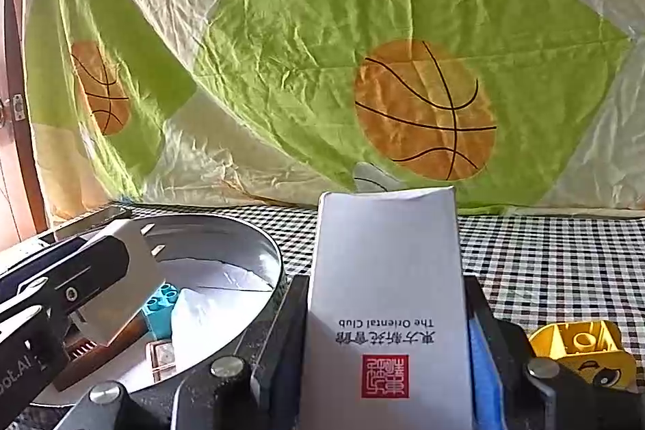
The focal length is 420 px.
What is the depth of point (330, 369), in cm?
9.1
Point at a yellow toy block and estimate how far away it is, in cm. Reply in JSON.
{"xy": [587, 347], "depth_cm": 19.7}
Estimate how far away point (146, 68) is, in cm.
53.7
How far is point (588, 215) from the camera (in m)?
0.446
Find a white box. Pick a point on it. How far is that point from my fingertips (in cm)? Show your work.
Where the fingertips would meet: pixel (385, 294), depth ≈ 12.9 cm
White box: pixel (386, 378), depth ≈ 8.9 cm
Ahead = object depth − fingertip depth = 8.9 − 12.9 = -4.0 cm
Right of the fingertips ≈ 0.0 cm
Down from the fingertips ≈ 1.0 cm
Total distance = √(ahead² + right² + down²) = √((-4.0)² + 0.0² + 1.0²) = 4.1 cm
